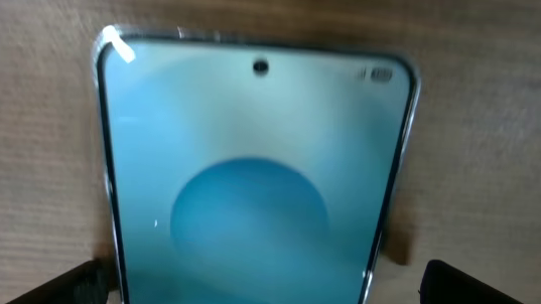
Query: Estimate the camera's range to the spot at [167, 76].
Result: 70 mm.
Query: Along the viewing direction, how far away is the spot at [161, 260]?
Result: 86 mm.
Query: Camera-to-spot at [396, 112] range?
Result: 77 mm.
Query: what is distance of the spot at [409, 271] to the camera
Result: 103 mm.
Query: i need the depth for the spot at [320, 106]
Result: 74 mm.
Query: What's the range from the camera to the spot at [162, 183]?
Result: 78 mm.
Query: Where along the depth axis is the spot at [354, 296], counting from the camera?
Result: 96 mm.
